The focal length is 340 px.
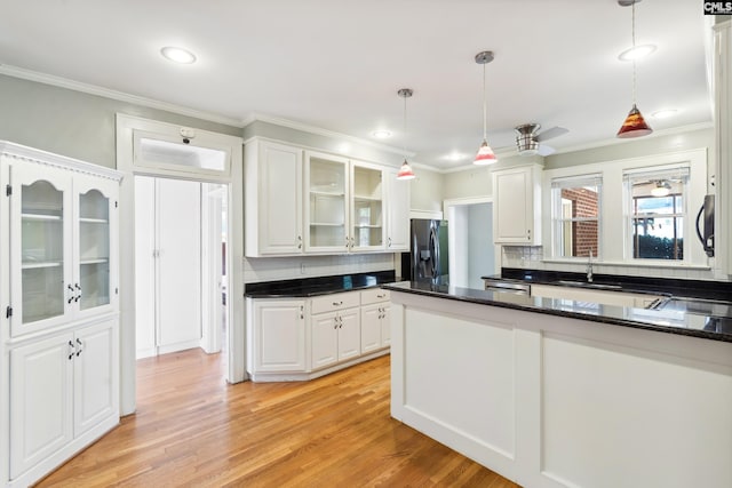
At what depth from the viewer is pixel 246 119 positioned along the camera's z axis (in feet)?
11.4

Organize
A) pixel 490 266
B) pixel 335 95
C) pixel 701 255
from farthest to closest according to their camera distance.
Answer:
pixel 490 266 > pixel 701 255 > pixel 335 95

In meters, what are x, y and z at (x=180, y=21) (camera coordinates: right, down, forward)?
(-1.04, -1.25, 1.93)

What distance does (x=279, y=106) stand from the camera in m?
3.20

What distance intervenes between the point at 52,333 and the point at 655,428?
11.2 ft

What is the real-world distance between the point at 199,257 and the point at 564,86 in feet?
14.8

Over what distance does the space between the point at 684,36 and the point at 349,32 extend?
200cm

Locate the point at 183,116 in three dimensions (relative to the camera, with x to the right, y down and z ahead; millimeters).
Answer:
(-1704, -1197, 3213)

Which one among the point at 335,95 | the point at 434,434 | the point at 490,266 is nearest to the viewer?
the point at 434,434

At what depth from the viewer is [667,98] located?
9.80ft

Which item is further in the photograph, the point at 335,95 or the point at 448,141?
the point at 448,141

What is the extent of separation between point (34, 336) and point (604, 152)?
5.69m

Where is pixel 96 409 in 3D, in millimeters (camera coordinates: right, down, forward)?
(-1970, 1213, 2516)

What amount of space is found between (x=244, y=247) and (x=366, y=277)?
1.75 meters

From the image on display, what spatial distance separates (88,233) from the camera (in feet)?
8.71

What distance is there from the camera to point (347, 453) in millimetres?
2361

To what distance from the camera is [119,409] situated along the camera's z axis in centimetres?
279

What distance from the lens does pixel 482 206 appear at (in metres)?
6.48

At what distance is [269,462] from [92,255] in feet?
6.71

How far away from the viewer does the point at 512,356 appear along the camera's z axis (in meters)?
2.03

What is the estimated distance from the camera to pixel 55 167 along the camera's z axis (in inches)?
88.0

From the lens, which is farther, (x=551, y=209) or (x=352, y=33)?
(x=551, y=209)
